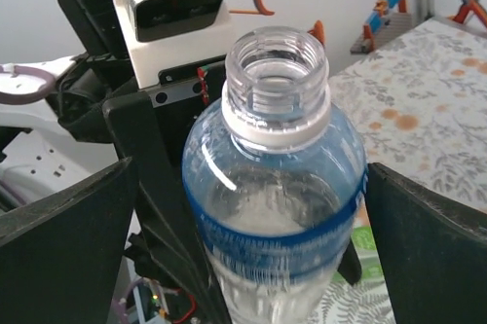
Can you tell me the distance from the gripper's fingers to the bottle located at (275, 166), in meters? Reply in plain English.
The straight-line distance between the gripper tips and the bottle located at (275, 166) is 0.033 meters.

